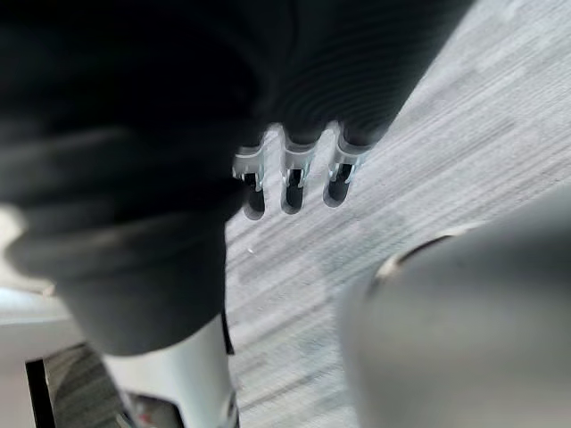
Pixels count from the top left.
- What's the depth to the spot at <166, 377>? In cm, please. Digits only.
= 7.7
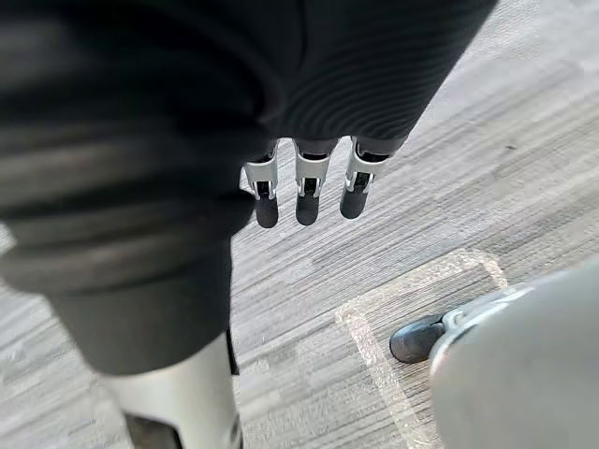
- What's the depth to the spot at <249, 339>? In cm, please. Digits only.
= 63.3
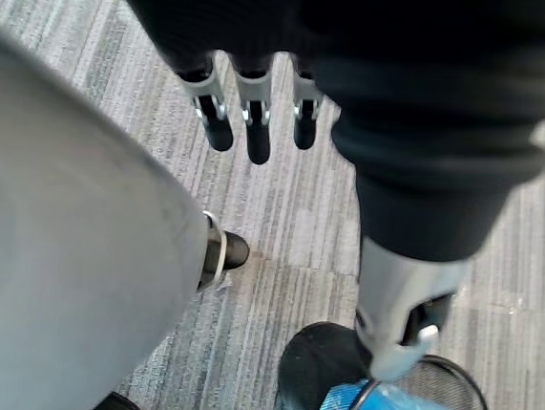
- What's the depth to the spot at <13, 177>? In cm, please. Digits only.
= 10.8
